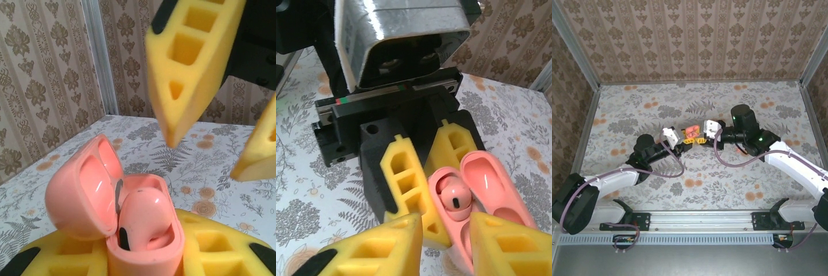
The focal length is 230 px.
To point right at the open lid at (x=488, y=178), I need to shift 23 millimetres right and 2 millimetres up.
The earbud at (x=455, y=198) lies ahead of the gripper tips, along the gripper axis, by 16 millimetres.
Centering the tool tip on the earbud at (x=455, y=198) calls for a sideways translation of 5 millimetres right.
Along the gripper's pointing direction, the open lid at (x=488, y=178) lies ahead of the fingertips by 29 millimetres.
